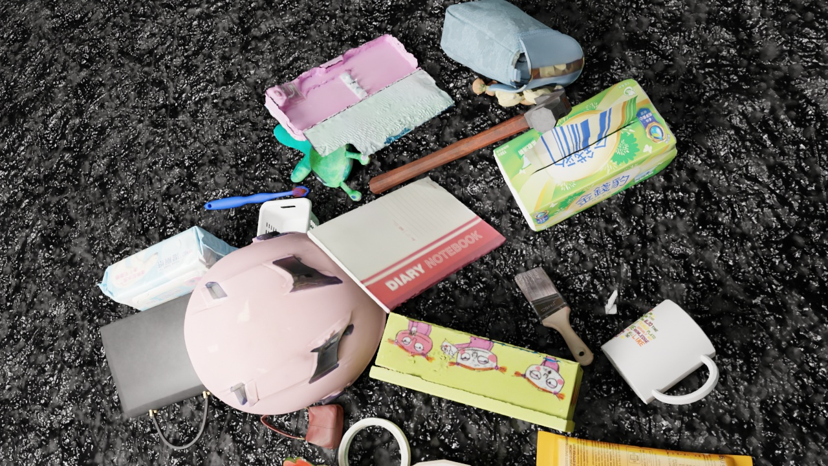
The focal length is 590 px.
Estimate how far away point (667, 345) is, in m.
0.60
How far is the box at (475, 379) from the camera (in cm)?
67.7
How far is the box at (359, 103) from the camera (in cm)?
83.3
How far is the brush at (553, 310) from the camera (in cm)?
70.0
